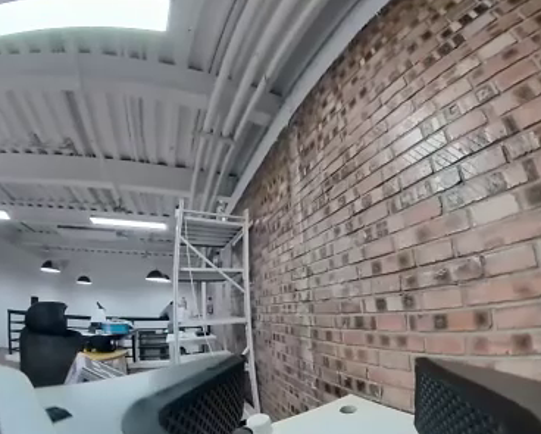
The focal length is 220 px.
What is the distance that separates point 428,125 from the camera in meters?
0.529

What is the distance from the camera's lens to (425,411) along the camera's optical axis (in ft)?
0.170

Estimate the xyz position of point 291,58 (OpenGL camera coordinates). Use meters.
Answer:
(0.114, 1.313, -1.671)

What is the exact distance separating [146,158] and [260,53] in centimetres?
221.5

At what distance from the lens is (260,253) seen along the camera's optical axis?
5.622 ft

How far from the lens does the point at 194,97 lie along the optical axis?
171.4 cm

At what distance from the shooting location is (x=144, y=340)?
394.5 centimetres

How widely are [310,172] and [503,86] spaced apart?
90.1cm

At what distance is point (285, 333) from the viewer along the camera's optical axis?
3.900 ft

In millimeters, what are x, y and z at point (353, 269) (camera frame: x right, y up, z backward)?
(299, -192, -750)

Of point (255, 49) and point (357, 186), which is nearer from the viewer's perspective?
point (357, 186)

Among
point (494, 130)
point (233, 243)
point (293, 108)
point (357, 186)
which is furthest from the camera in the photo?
point (233, 243)

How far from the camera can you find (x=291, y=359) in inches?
43.10

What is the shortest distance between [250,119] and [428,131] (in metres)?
1.642

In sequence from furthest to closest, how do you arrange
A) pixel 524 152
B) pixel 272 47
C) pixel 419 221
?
pixel 272 47
pixel 419 221
pixel 524 152

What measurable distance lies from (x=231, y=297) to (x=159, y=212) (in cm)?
268.0

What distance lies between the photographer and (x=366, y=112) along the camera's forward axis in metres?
0.800

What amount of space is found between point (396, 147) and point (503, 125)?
0.339m

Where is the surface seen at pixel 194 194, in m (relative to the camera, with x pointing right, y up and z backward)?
(-1.005, 0.298, -3.008)

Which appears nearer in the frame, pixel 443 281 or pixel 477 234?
pixel 477 234

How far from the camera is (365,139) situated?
0.789m

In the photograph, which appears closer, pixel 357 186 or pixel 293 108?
pixel 357 186

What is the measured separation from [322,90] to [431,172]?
0.902 metres
